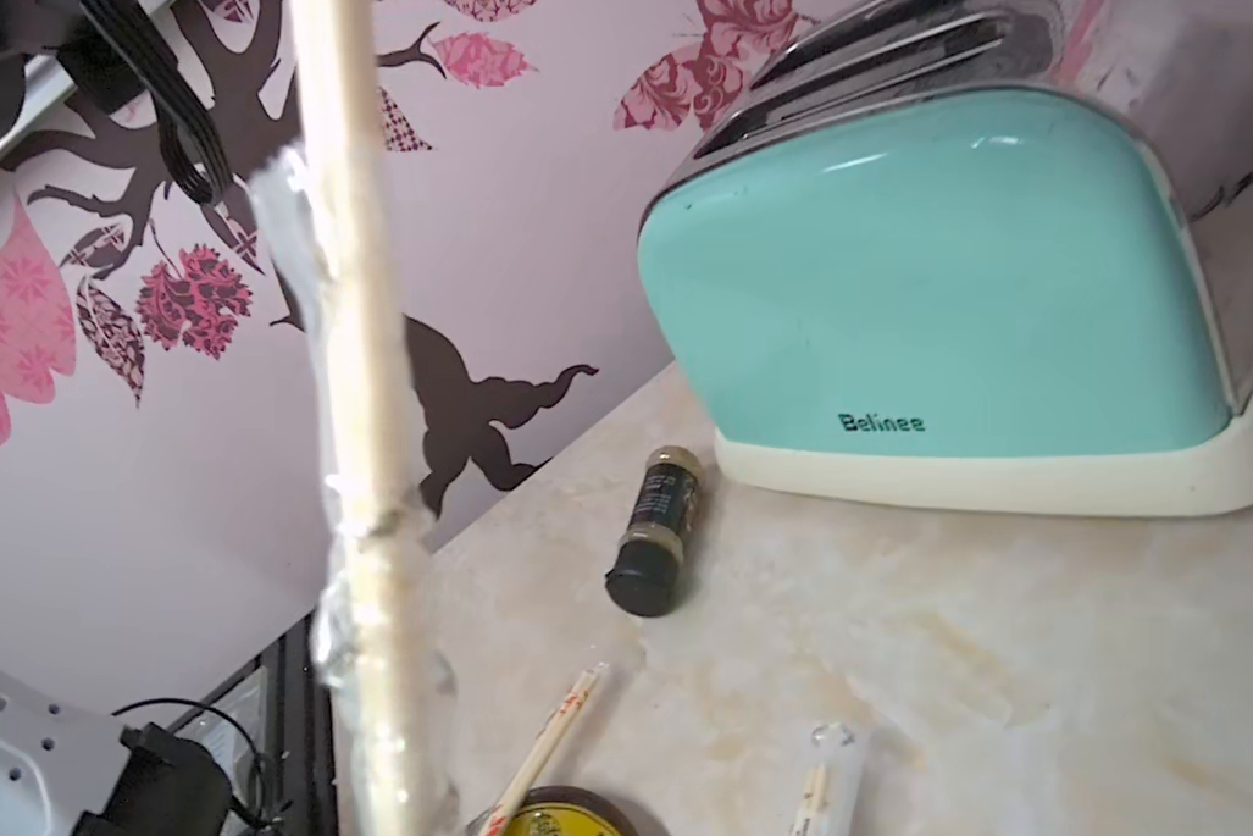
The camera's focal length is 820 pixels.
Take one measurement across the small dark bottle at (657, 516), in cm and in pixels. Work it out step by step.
Physical span ≈ 11.2 cm
Endpoints: (635, 614), (673, 446)
Span in pixels = √((673 − 635)² + (614 − 446)²) = 172 px
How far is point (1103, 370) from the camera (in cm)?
32.1
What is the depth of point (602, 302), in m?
0.729
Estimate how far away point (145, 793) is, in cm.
41.5
